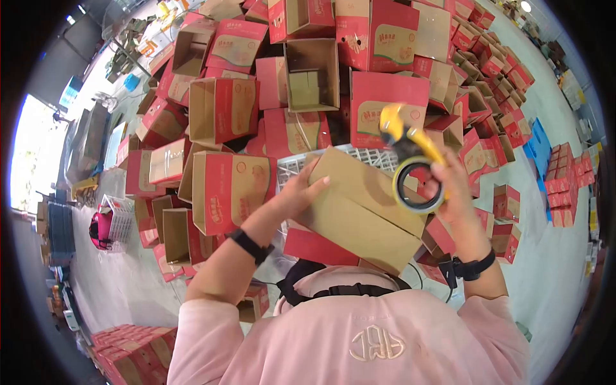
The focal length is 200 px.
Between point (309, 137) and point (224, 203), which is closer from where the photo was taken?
point (224, 203)

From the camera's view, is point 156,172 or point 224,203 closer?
point 224,203

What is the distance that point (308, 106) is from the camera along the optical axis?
2.735ft

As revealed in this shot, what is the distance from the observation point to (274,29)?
24.74 inches

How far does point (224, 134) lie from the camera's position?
0.688m

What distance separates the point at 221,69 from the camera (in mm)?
763

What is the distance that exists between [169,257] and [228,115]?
2.360ft

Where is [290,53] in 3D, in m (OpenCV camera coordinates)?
(-0.101, -0.640, 0.711)

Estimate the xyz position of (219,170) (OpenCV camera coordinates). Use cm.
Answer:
(-28.9, -7.9, 56.1)

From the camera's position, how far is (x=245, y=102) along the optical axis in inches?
29.39

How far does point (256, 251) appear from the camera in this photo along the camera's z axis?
315mm

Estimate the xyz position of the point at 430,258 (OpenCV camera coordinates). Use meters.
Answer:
(0.785, 0.418, 1.095)

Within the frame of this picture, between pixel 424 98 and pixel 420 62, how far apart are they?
0.794 feet

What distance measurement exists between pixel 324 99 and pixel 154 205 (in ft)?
3.614

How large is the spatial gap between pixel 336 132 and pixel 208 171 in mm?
770

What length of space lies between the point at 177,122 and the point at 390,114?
3.997ft

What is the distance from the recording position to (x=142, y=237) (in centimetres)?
112.5

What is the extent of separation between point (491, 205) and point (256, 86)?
2042mm

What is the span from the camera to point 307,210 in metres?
0.380

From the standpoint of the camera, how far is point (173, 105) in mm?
847

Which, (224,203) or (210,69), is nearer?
(224,203)
